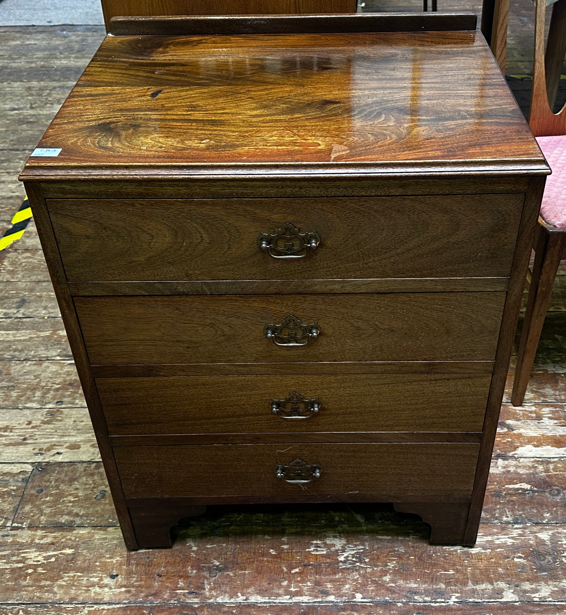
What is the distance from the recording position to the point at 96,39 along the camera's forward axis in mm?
3705

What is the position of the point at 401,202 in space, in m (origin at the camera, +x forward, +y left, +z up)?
(0.93, -0.16, 0.14)

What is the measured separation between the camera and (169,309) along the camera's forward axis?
1.04 m

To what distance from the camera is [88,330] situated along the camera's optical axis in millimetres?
1060

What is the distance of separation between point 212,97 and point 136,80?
15cm

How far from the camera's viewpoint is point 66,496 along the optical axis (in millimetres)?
1469

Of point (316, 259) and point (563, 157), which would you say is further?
point (563, 157)

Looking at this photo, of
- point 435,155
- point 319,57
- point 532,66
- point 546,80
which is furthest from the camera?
point 532,66

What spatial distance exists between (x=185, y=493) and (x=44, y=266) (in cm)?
113

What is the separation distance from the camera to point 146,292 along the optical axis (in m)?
1.02

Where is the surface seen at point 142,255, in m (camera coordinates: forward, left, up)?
(0.98, 0.20, 0.07)

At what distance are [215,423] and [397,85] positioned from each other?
2.10ft

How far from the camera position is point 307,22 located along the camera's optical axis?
126 cm

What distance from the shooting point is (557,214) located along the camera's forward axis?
1394 mm

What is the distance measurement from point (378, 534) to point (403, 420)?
1.14ft

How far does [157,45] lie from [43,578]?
103 centimetres

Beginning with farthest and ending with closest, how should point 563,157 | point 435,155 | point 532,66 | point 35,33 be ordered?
1. point 35,33
2. point 532,66
3. point 563,157
4. point 435,155

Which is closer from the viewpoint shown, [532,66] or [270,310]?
[270,310]

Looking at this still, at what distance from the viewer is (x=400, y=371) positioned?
110 centimetres

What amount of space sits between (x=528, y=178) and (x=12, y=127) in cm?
252

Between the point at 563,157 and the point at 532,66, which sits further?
the point at 532,66

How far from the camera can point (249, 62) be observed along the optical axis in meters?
1.18

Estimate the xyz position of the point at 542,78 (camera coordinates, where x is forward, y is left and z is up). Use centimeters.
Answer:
(158, -60, 53)
